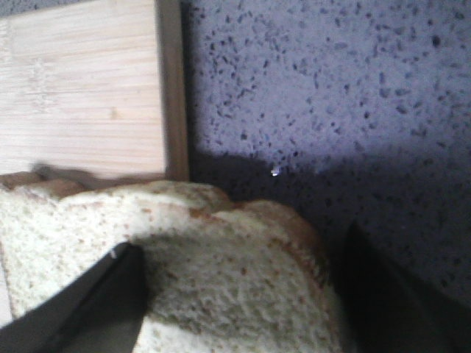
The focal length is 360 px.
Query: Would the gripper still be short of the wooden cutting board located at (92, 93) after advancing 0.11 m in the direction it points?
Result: no
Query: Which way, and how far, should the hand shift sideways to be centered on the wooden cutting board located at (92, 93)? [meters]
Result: 0.059 m left
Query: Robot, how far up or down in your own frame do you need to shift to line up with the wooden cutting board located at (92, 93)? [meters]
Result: 0.048 m up
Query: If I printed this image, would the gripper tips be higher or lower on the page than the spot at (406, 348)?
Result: higher
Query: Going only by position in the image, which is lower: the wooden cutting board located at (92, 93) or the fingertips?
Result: the fingertips
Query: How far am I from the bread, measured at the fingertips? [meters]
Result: 0.006 m
